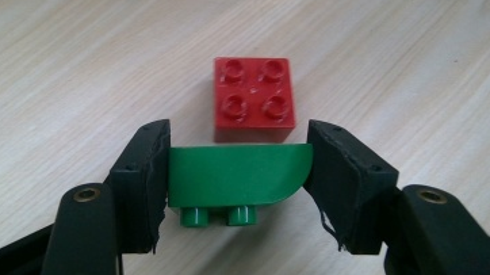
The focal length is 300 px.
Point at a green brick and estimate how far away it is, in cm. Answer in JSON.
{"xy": [234, 175], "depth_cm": 8.7}
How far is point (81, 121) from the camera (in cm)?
13.3
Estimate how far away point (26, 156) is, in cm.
12.7
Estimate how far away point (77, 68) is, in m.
0.14
